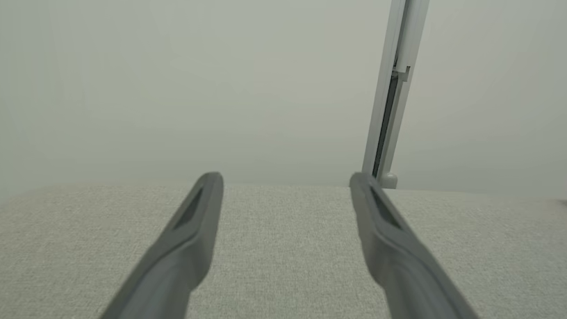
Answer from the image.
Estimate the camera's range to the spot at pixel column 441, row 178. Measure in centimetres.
The distance between the lens and the spot at pixel column 441, row 178 is 87.9 centimetres.
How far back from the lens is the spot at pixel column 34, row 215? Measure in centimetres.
The estimated depth of the spot at pixel column 34, row 215 from the camera is 40.3 centimetres.
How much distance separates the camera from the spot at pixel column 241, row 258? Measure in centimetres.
From the viewpoint of this photo, the spot at pixel column 241, row 258 is 32.8 centimetres away.
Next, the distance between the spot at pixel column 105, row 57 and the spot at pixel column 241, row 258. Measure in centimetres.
Between the spot at pixel column 105, row 57 and the spot at pixel column 241, row 258, the distance is 57.3 centimetres.
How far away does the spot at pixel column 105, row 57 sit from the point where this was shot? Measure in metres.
The spot at pixel column 105, row 57 lies at roughly 0.696 metres from the camera.
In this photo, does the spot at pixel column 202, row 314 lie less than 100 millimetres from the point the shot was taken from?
No
